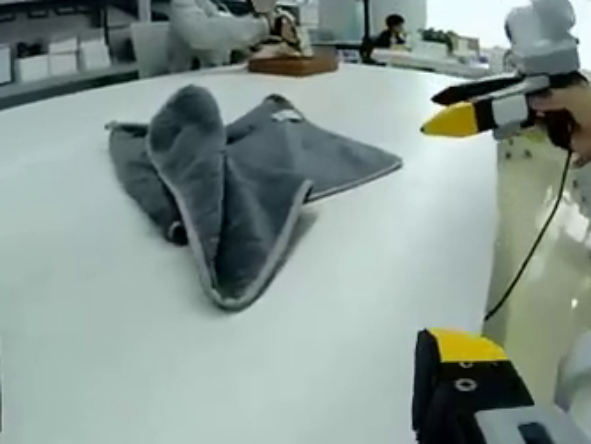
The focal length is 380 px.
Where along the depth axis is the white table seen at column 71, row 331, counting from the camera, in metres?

Roughly 0.203 m

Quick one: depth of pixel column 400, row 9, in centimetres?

Roughly 528.9 cm

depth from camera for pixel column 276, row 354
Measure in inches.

Roughly 8.4 in

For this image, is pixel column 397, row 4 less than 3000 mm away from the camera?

No

